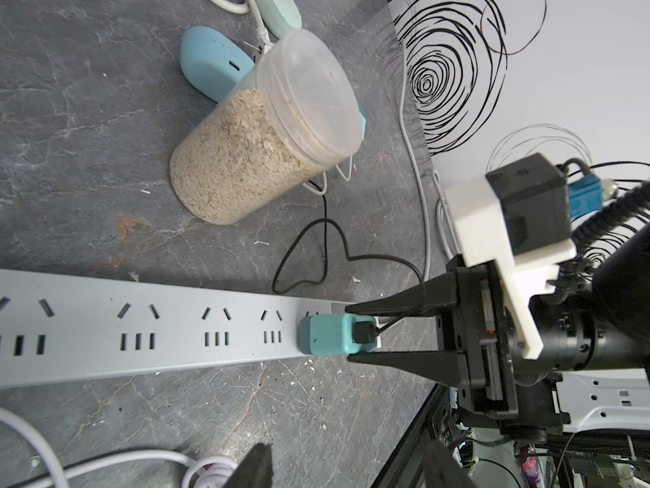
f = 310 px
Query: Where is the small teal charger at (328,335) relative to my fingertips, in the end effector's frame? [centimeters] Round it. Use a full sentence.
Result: Measured from the fingertips in the gripper frame, the small teal charger at (328,335) lies 1 cm left, 6 cm down and 12 cm forward.
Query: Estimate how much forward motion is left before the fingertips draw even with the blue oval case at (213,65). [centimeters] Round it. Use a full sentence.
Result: Moving straight along its axis, the tool tip reaches the level of the blue oval case at (213,65) after 21 cm.
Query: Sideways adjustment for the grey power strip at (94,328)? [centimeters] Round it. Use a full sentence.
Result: The sideways correction needed to align the end effector with the grey power strip at (94,328) is 13 cm left.
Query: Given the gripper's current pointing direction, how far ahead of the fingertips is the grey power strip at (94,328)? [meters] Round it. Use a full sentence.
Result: Along the tool axis, the grey power strip at (94,328) sits beyond the tool tip by 0.07 m.
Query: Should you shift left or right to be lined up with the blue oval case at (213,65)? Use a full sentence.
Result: Horizontally, the blue oval case at (213,65) is offset from the gripper to the left.
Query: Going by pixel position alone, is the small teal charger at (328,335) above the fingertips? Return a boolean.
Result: True.
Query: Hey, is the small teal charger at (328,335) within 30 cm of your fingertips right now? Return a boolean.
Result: True
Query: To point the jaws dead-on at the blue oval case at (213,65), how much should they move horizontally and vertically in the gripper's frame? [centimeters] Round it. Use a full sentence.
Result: Aligning the claw with the blue oval case at (213,65) in the gripper frame takes 10 cm left and 11 cm up.
